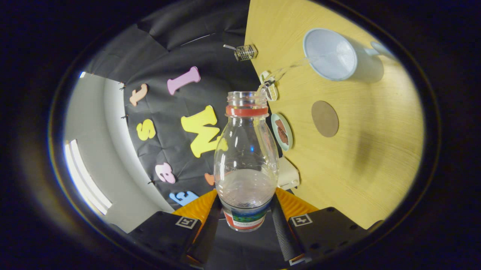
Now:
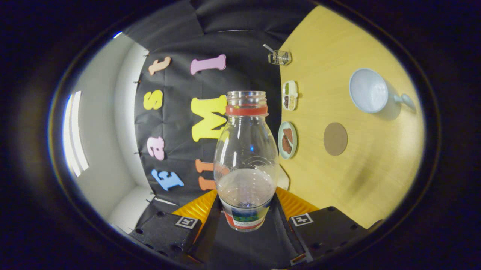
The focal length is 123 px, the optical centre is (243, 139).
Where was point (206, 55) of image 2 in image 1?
[178, 72]
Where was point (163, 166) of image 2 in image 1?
[177, 188]
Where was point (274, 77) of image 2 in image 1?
[251, 73]
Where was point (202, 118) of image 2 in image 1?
[196, 134]
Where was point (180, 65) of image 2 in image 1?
[158, 89]
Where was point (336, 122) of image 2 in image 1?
[319, 100]
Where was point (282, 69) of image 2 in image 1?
[253, 63]
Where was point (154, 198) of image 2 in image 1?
hidden
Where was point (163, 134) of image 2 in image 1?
[166, 159]
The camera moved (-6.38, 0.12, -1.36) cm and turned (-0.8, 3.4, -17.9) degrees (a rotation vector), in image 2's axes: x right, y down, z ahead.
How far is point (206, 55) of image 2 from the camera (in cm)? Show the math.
Same point in image 1: (178, 72)
Lens distortion: too large to triangulate
Depth ≈ 79.7 cm
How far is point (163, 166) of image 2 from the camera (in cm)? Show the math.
Same point in image 1: (177, 188)
Lens distortion: too large to triangulate
Depth ≈ 103.9 cm
